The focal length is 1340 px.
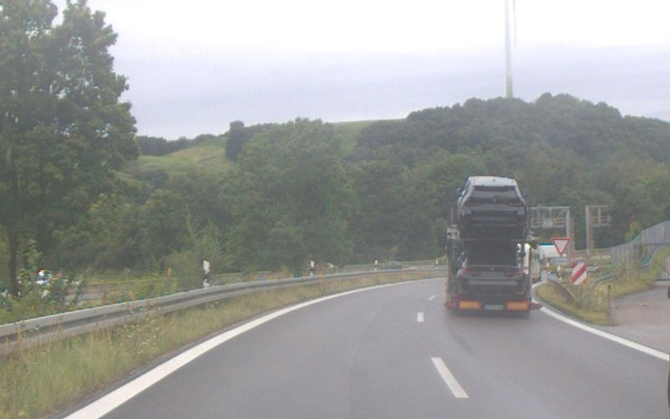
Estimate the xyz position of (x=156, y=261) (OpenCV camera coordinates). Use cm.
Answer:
(-397, 109, 2952)

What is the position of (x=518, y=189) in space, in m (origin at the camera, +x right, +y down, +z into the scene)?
(4.86, -0.50, 35.55)

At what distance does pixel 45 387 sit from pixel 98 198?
80.4 feet

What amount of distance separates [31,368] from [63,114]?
26808mm

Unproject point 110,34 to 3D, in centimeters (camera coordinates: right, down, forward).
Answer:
(-630, -467, 3760)

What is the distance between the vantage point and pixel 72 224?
119 feet

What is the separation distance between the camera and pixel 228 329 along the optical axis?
2768cm

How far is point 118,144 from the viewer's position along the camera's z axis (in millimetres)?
39264

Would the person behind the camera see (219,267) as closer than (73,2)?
Yes

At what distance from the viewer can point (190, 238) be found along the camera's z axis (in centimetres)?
3221

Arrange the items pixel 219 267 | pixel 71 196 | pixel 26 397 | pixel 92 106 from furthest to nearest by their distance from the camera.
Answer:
pixel 92 106 → pixel 71 196 → pixel 219 267 → pixel 26 397

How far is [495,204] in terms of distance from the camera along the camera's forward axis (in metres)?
35.4

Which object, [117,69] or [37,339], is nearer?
[37,339]

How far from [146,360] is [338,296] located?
1330 inches

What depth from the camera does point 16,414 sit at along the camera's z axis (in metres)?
11.5

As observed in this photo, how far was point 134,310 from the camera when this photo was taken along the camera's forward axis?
2096 cm

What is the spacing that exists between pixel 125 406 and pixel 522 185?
75.9 feet

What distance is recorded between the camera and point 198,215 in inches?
1294

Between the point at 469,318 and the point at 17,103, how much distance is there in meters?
13.1

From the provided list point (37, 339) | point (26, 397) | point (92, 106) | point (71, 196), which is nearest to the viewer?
point (26, 397)

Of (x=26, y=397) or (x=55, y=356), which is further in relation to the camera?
(x=55, y=356)

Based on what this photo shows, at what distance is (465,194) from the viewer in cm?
3803

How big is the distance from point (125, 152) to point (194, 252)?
7394mm
